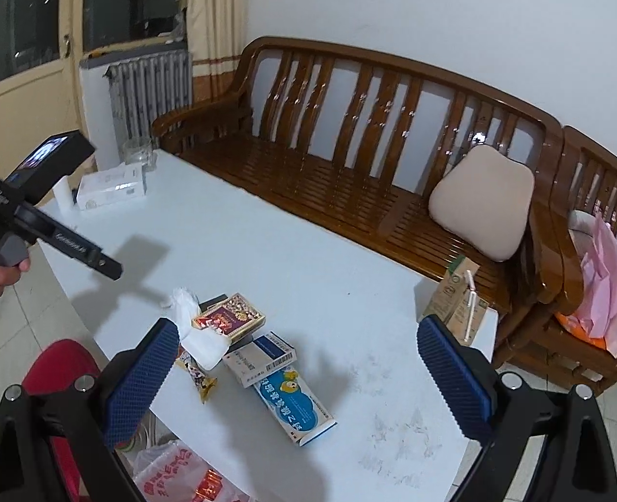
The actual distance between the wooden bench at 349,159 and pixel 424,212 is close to 467 millimeters.
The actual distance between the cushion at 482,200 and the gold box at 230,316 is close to 994 millimeters.
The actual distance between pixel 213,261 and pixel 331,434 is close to 361 millimeters.
